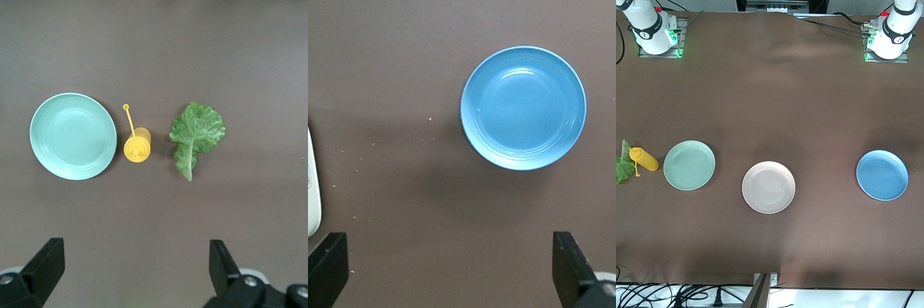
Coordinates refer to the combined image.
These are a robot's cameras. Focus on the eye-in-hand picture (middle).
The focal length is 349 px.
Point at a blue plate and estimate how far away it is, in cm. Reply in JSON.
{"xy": [522, 108], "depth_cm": 56.8}
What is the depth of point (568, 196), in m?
0.596
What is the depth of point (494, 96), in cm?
56.3
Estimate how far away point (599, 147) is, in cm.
58.6
